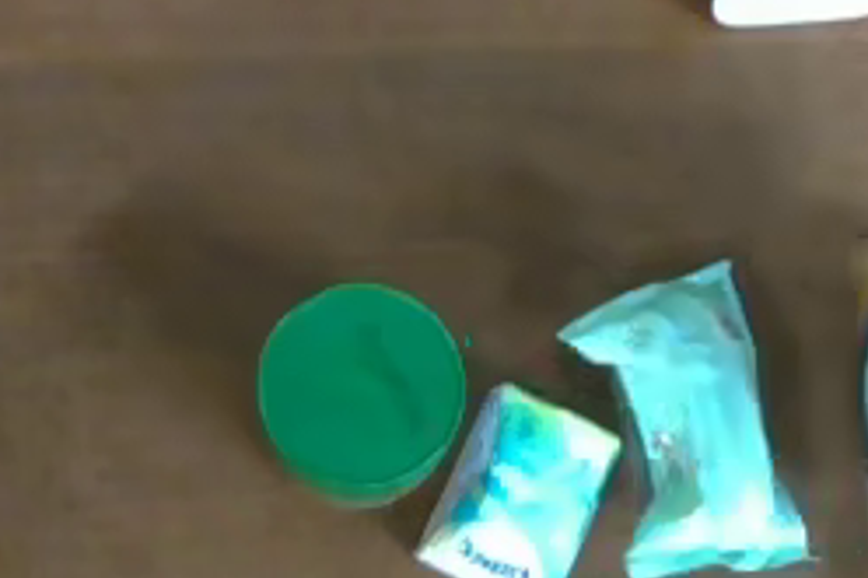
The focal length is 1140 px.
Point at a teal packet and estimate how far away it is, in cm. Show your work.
Position in the image: (666, 334)
Opposite edges: (642, 287), (720, 564)
Size in the image = √((720 − 642)² + (564 − 287)²) = 288 px
Actual size ≈ 11.0 cm
Depth = focal length × actual size ÷ size in the image = 1140 × 11.0 ÷ 288 = 43.5 cm
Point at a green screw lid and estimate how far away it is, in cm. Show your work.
Position in the image: (362, 380)
Opposite edges: (362, 285), (362, 502)
Size in the image = 502 − 285 = 217 px
Actual size ≈ 6.9 cm
Depth = focal length × actual size ÷ size in the image = 1140 × 6.9 ÷ 217 = 36.2 cm
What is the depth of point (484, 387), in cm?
45.4
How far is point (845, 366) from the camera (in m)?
0.487
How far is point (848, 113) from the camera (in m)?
0.506
